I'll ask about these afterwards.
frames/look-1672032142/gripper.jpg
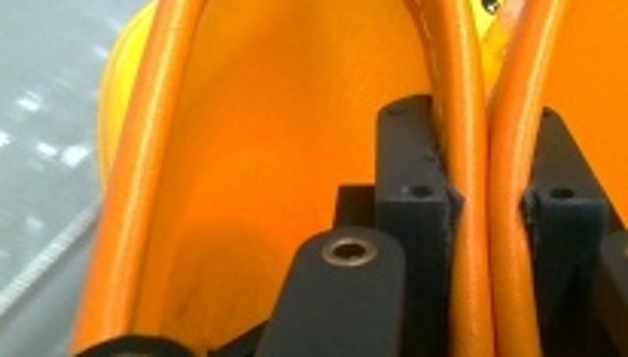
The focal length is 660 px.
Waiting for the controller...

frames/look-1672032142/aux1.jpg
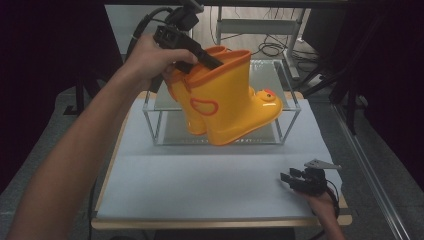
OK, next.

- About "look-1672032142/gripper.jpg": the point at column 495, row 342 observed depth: 8 centimetres
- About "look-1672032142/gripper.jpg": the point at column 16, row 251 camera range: 48 centimetres
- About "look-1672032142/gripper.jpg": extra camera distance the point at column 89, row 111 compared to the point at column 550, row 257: 44 centimetres
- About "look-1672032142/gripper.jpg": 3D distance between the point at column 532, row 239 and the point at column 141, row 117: 6 centimetres
